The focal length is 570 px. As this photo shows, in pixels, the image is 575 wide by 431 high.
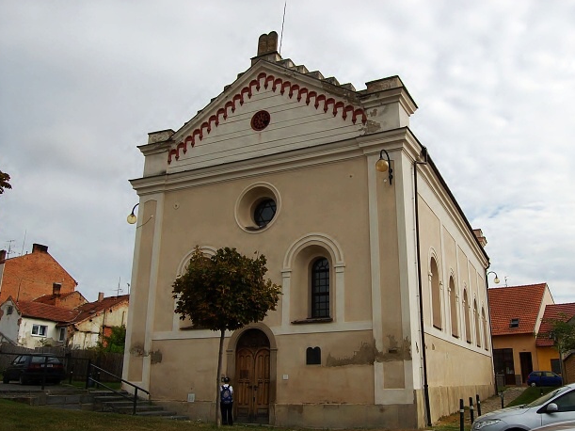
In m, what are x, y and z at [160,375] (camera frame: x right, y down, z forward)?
(-4.46, 5.60, 19.99)

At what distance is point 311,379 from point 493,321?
32.3 metres

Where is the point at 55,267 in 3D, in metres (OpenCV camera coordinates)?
(-23.42, 5.26, 57.46)

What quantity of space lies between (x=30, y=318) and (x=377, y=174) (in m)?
36.4

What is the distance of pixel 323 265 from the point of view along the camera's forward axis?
1913cm

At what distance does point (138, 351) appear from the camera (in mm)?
20589

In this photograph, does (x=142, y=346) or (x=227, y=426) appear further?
(x=142, y=346)

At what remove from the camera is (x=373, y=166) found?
59.6 feet

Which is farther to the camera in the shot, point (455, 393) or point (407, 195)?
point (455, 393)

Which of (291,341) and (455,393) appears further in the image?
(455,393)

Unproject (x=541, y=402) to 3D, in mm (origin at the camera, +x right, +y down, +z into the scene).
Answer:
(4862, 3574, 10817)

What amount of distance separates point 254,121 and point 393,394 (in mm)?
10843

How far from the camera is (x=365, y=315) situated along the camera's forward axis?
17.1 meters

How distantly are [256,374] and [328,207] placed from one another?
19.4 ft

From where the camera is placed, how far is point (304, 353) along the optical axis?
17645 mm

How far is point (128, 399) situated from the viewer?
1907cm

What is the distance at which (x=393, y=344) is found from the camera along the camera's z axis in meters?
16.3

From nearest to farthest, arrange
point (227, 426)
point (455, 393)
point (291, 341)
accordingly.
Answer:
point (227, 426) < point (291, 341) < point (455, 393)

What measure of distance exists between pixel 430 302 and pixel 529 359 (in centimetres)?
2823

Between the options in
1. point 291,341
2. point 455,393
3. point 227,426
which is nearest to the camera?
point 227,426

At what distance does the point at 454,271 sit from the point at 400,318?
367 inches

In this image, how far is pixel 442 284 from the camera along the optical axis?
21910 millimetres

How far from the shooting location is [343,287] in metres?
17.6
